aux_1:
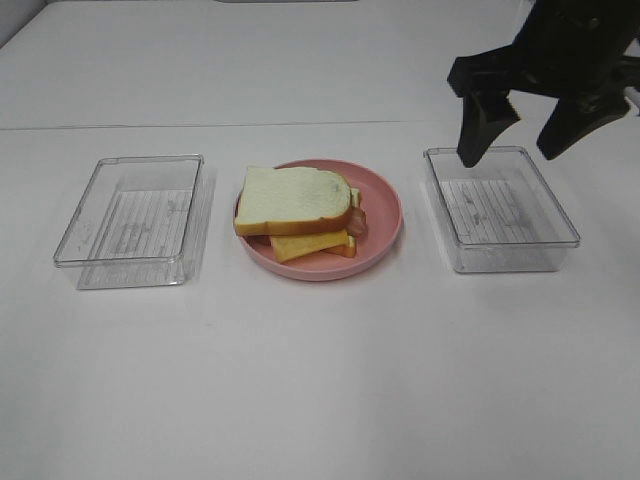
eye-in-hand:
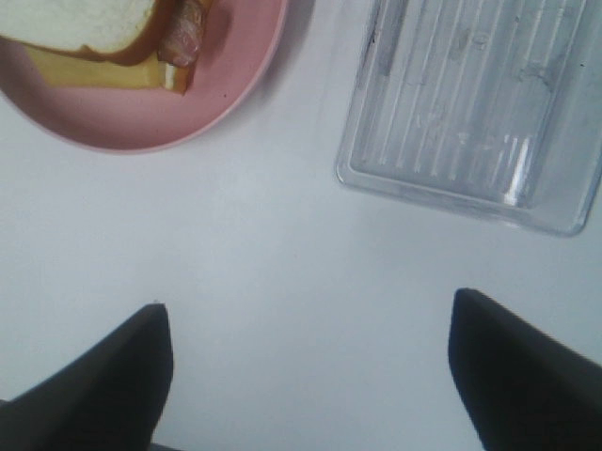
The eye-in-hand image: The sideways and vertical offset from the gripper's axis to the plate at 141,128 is 9.9 cm to the left and 1.1 cm up.
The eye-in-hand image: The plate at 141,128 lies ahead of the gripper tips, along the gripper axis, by 20.7 cm.
